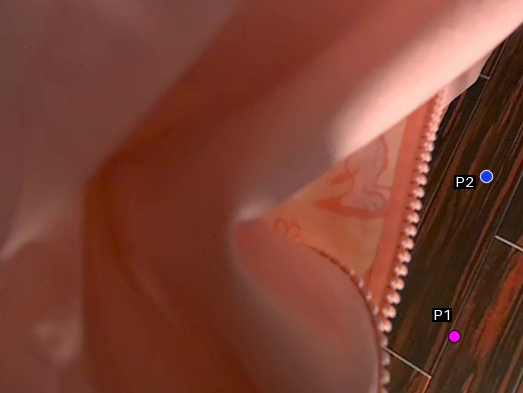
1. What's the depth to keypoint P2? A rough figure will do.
About 717 mm from the camera.
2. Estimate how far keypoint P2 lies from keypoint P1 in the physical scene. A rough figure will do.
Just about 241 mm.
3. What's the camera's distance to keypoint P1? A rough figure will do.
Approximately 692 mm.
